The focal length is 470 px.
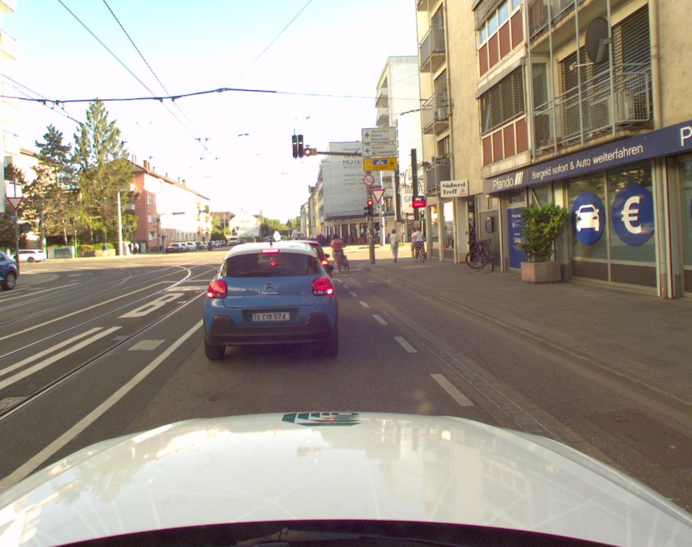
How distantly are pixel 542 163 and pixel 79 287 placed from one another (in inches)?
597

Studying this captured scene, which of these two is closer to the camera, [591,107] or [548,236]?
[591,107]

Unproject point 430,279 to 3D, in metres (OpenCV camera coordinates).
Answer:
(2.43, 0.14, 14.08)

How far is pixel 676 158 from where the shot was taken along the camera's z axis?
331 inches

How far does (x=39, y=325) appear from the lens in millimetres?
8685

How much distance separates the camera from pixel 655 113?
846 centimetres

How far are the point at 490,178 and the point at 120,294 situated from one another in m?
11.5

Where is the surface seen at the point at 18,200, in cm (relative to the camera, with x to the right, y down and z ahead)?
(-1697, -371, 2292)

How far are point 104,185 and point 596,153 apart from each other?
6060 centimetres

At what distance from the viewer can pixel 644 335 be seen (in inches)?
245

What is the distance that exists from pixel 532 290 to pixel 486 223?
20.6 ft

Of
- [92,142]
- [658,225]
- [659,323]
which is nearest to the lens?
[659,323]

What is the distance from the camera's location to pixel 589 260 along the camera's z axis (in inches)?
434

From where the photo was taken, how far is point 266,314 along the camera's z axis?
18.5ft

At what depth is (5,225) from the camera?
55820mm

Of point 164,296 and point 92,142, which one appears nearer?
point 164,296

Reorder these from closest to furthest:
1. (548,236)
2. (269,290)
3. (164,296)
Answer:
(269,290) < (548,236) < (164,296)

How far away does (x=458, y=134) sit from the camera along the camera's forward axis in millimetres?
18332

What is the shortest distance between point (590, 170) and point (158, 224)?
196 feet

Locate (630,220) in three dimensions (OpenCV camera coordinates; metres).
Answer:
(5.59, -1.06, 9.65)

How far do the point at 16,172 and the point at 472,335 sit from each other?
66.5 metres

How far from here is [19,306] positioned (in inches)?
449

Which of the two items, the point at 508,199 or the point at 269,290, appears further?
the point at 508,199
